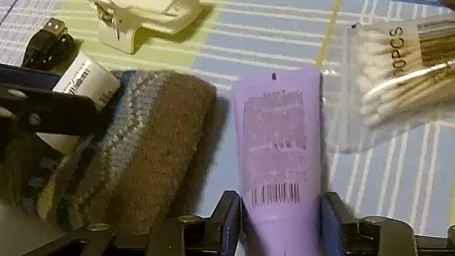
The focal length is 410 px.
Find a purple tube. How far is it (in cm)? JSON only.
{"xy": [275, 108], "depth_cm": 17.2}
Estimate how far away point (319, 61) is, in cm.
21.3
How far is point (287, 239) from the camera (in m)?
0.13
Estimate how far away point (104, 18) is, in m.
0.24
